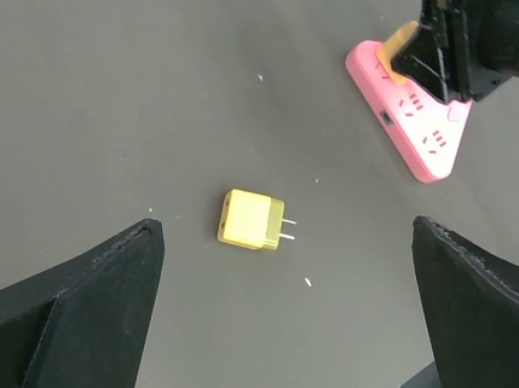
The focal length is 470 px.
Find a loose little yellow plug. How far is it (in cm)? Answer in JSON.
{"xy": [251, 220], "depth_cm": 36.5}
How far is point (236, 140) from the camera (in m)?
0.406
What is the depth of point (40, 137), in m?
0.346
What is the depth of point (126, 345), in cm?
11.6
